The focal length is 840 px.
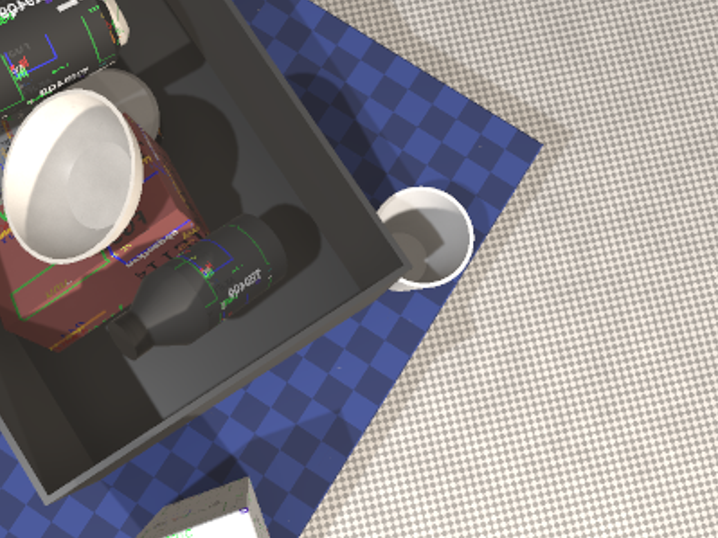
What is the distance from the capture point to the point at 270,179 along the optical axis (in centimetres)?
68.6

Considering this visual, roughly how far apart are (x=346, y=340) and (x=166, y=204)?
200mm

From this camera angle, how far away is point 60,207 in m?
0.548

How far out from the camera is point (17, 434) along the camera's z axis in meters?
0.481

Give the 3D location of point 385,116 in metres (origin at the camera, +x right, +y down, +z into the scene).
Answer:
(0.021, -0.128, 0.710)

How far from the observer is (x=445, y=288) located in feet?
2.272

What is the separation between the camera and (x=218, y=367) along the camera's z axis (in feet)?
2.150

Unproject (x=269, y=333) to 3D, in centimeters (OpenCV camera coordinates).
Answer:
(-7.3, 5.2, 66.5)

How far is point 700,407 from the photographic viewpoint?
168.8cm

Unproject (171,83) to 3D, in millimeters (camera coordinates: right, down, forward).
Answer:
(-157, -155, 689)

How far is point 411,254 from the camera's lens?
0.689 metres

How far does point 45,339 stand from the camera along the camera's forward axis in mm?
585

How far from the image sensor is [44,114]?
529 millimetres
